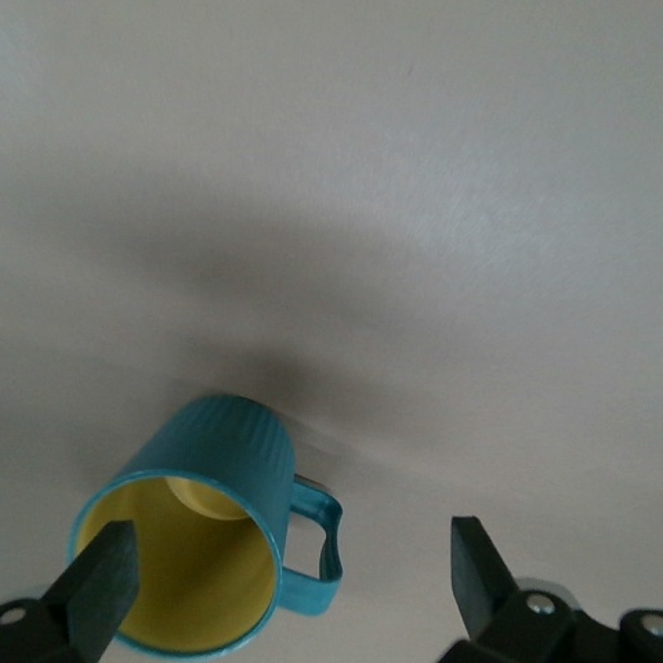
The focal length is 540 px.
**Question:** Should you shift left or right to be lined up with the cup?
**Answer:** Left.

**Question:** Along the tool's pointing axis, how far past the tip is the cup? Round it.
**Answer:** ~9 centimetres.

**Question:** Give the vertical distance between the gripper's pointing direction and the cup in the hand-mounted camera view. Round it.
**Answer:** Down by 7 centimetres.

